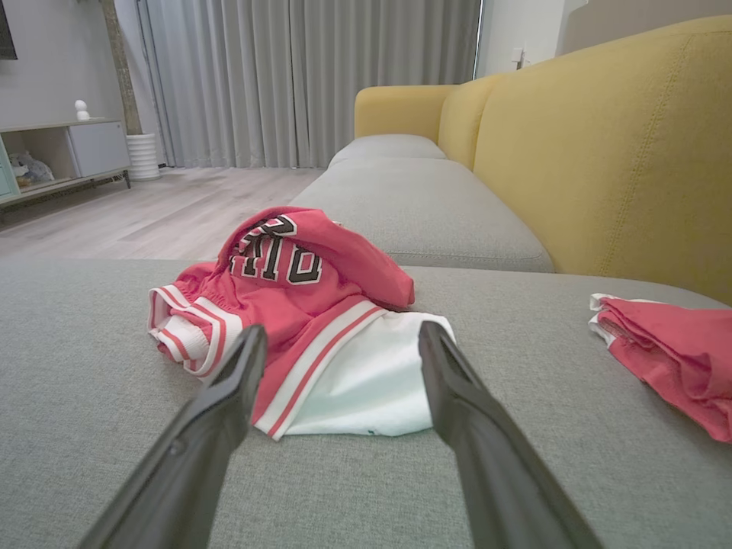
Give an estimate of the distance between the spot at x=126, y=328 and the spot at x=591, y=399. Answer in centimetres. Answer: 37.0 cm
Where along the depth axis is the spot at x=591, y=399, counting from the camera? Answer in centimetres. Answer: 25.8 cm
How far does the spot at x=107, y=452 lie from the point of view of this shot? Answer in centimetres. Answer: 20.1 cm
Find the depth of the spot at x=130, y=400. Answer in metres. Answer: 0.237 m
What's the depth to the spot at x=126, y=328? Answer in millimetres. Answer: 313 mm
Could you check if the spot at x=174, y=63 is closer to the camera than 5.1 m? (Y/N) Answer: Y
